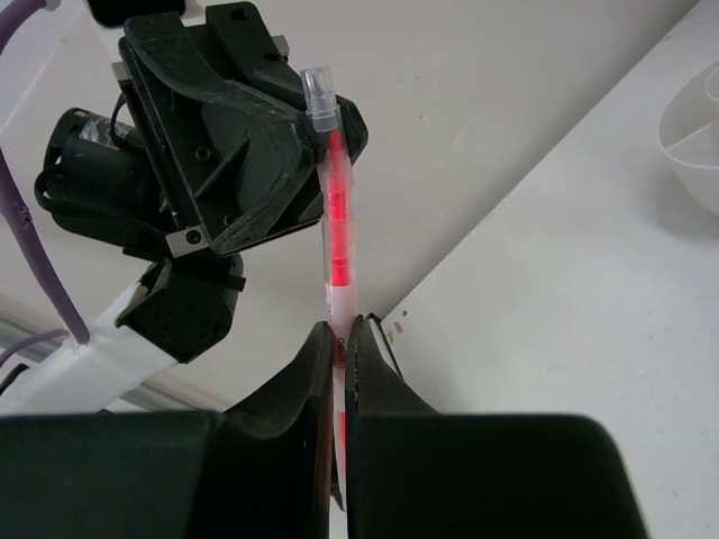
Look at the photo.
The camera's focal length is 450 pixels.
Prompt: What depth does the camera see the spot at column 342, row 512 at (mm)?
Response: Depth: 64 millimeters.

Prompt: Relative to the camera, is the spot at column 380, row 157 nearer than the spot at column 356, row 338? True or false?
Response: False

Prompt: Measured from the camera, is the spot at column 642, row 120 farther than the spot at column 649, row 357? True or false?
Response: True

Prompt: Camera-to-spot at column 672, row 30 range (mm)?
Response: Roughly 599 millimeters.

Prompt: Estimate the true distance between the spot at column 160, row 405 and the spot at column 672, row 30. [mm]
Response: The distance is about 922 millimeters.

